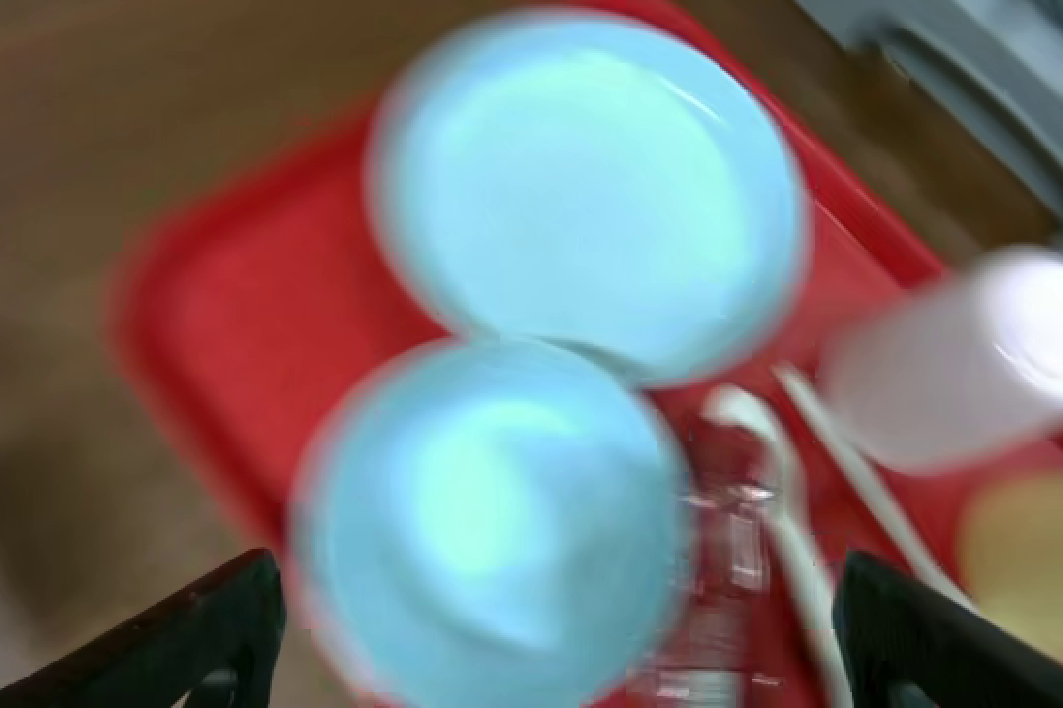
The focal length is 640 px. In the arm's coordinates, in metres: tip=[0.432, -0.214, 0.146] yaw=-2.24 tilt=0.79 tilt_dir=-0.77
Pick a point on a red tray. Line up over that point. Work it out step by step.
Red tray: pixel (189, 335)
Where the gripper would land: (518, 577)
Error right in the image ≈ -0.131 m
Error up in the image ≈ 0.089 m
Image right, in the arm's axes = (cos(yaw), sin(yaw)) = (cos(-2.24), sin(-2.24)) = (-0.620, -0.784)
Image up, in the arm's axes = (-sin(yaw), cos(yaw)) = (0.784, -0.620)
Move = error right × image right + error up × image up = -0.131 × (-0.620, -0.784) + 0.089 × (0.784, -0.620) = (0.151, 0.048) m
Target = tip + move = (0.432, -0.214) + (0.151, 0.048) = (0.583, -0.166) m
Length of the move = √(0.151² + 0.048²) = 0.158 m
Already lined up (within 0.02 m)? 0.158 ≥ 0.02, so no
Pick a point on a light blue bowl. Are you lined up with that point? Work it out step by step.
Light blue bowl: pixel (495, 520)
Where the gripper would land: (518, 577)
Error right in the image ≈ -0.009 m
Error up in the image ≈ 0.021 m
Image right, in the arm's axes = (cos(yaw), sin(yaw)) = (cos(-2.24), sin(-2.24)) = (-0.620, -0.784)
Image up, in the arm's axes = (-sin(yaw), cos(yaw)) = (0.784, -0.620)
Move = error right × image right + error up × image up = -0.009 × (-0.620, -0.784) + 0.021 × (0.784, -0.620) = (0.022, -0.006) m
Target = tip + move = (0.432, -0.214) + (0.022, -0.006) = (0.454, -0.220) m
Length of the move = √(0.022² + (-0.006)²) = 0.023 m
Lined up (within 0.02 m)? 0.023 ≥ 0.02, so no
